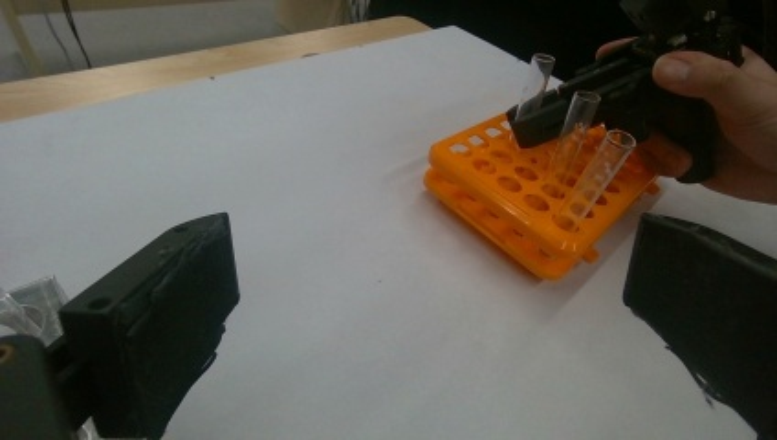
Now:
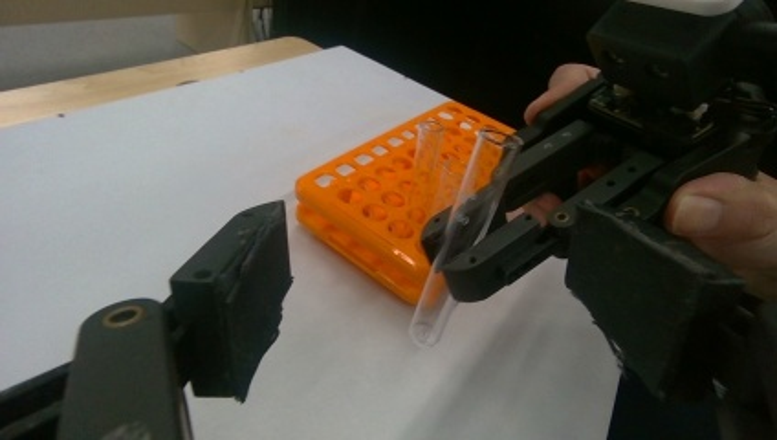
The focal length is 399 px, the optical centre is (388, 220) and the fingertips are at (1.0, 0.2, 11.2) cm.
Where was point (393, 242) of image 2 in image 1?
[529, 214]
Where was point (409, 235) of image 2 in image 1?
[546, 208]
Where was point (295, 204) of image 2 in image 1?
[426, 169]
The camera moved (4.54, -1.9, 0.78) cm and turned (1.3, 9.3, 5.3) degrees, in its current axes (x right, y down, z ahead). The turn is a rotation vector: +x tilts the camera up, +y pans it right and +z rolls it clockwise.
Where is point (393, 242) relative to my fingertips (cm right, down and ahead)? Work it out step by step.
In image 1: (529, 214)
Lens distortion: small
Without the rotation = (529, 214) rotated by (-1.3, -9.3, -5.3) degrees = (459, 214)
Shift in x = 459 - 393 = 66 px
Pixels from centre = 459 - 388 = 71 px
Depth = (focal length * move right - pixels from centre * move ahead) / shift = (399 * 4.54 - 71 * 0.78) / 66 = (1811.46 - 55.38) / 66 = 1756.08 / 66 = 26.6 cm
Right of the camera = (x - centre x) * depth / focal length = (393 - 388) * 26.6 / 399 = 0.3 cm
Down from the camera = (y - centre y) * depth / focal length = (242 - 220) * 26.6 / 399 = 1.5 cm
Offset = (right, down, depth) - fingertips = (0.3, 1.5, 26.6) - (1.0, 0.2, 11.2) = (-0.7, 1.3, 15.4) cm
Between the fingers? no
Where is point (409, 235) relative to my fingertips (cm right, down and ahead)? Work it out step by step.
In image 1: (546, 208)
Lens distortion: small
Without the rotation = (546, 208) rotated by (-1.3, -9.3, -5.3) degrees = (474, 206)
Shift in x = 474 - 409 = 65 px
Pixels from centre = 474 - 388 = 86 px
Depth = (focal length * move right - pixels from centre * move ahead) / shift = (399 * 4.54 - 86 * 0.78) / 65 = (1811.46 - 67.08) / 65 = 1744.38 / 65 = 26.8 cm
Right of the camera = (x - centre x) * depth / focal length = (409 - 388) * 26.8 / 399 = 1.4 cm
Down from the camera = (y - centre y) * depth / focal length = (235 - 220) * 26.8 / 399 = 1.0 cm
Offset = (right, down, depth) - fingertips = (1.4, 1.0, 26.8) - (1.0, 0.2, 11.2) = (0.4, 0.8, 15.6) cm
Between the fingers? no
